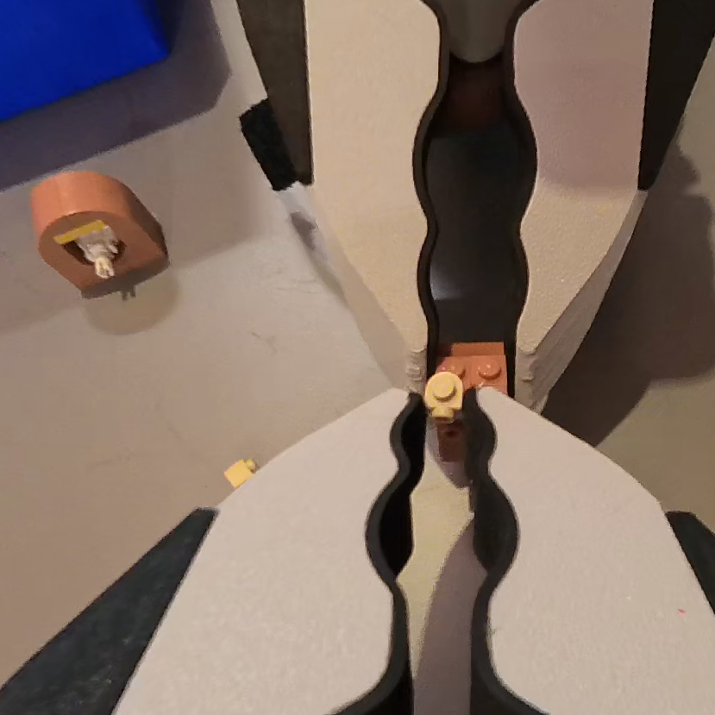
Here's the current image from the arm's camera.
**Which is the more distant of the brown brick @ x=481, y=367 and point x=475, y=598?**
point x=475, y=598

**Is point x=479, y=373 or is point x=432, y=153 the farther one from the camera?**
point x=432, y=153

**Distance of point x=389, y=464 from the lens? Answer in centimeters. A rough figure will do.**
about 10 centimetres

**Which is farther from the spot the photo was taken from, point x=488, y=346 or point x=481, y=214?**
point x=481, y=214

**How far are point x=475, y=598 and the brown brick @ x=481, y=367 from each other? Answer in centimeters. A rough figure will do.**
about 7 centimetres

